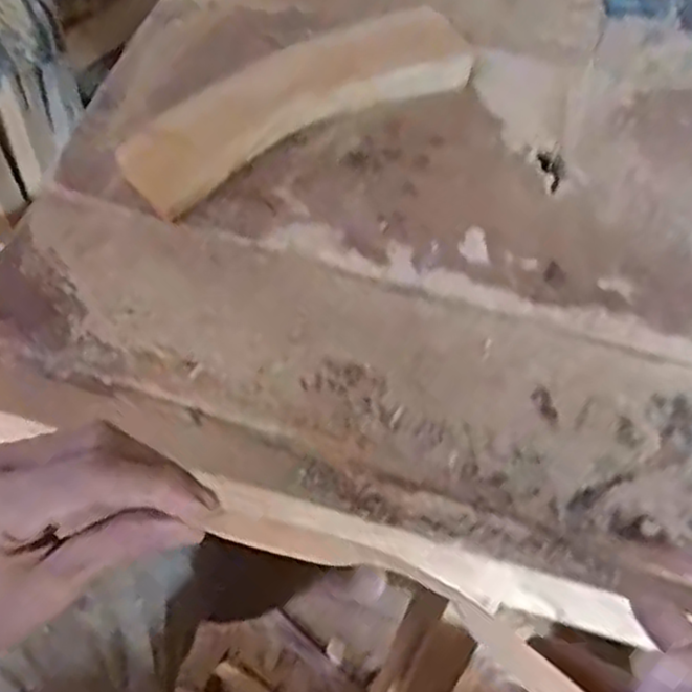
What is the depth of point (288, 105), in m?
0.533
